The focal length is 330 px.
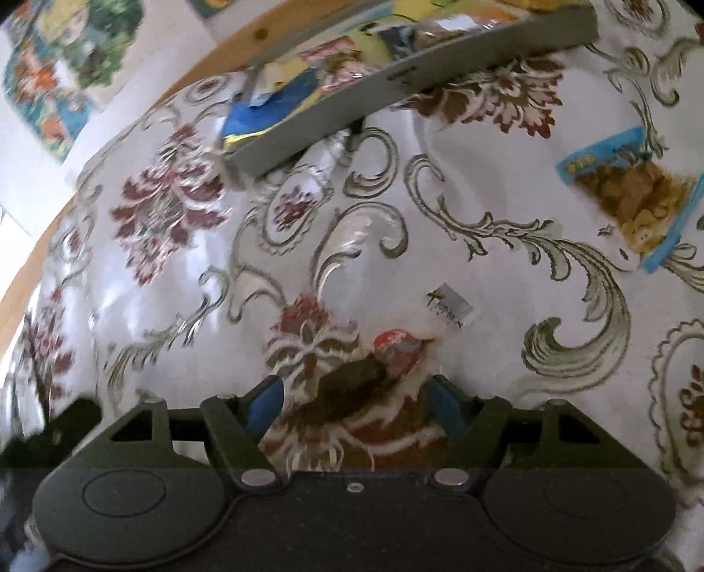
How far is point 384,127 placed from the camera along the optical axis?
0.706 ft

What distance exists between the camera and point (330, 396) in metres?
0.179

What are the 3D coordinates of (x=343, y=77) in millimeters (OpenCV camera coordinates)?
(-10, -180, 217)

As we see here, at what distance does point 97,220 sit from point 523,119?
0.441 m

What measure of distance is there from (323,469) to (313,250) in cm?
13.7

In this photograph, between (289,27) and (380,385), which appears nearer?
(380,385)

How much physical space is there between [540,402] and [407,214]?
0.437ft

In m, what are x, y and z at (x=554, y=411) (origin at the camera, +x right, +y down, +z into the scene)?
(0.057, 0.031, 0.078)

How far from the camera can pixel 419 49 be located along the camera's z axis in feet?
0.634

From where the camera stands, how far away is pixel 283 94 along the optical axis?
32.8 cm

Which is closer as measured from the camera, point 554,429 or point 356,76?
point 554,429

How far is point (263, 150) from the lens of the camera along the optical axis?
0.841 feet

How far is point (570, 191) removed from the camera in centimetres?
16.1

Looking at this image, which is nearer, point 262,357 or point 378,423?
point 378,423

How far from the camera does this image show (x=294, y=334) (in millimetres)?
206

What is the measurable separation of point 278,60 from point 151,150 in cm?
21.7

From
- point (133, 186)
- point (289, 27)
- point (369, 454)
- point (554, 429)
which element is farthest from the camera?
point (289, 27)

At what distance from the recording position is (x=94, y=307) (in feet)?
0.807

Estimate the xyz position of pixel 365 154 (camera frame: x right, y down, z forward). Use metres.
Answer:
(0.007, -0.105, 0.216)

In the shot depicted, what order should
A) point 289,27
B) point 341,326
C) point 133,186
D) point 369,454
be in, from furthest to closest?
1. point 289,27
2. point 133,186
3. point 341,326
4. point 369,454

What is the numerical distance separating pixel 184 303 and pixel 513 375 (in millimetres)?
260

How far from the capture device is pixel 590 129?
0.149 m

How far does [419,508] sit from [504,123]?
0.218 meters
